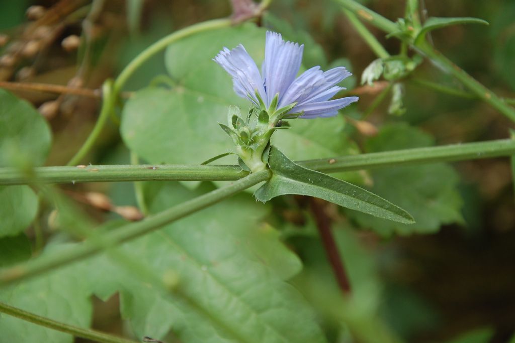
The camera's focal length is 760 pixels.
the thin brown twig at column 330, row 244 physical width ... 0.3 centimeters
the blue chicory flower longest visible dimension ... 3.0 centimeters
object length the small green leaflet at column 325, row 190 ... 2.8 centimeters
